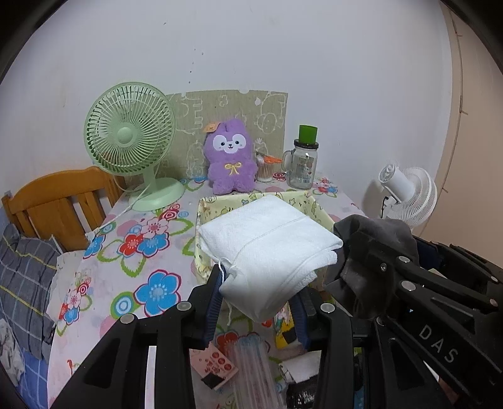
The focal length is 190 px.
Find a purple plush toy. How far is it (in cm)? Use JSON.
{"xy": [228, 148], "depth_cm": 48.8}
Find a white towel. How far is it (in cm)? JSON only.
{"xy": [273, 246], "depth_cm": 10.4}
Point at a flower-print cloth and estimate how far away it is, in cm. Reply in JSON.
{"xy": [137, 267], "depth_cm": 30.2}
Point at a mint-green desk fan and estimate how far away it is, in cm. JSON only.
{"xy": [129, 124], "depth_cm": 28.8}
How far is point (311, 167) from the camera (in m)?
0.52
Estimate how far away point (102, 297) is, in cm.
23.5
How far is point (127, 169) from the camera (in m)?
0.35
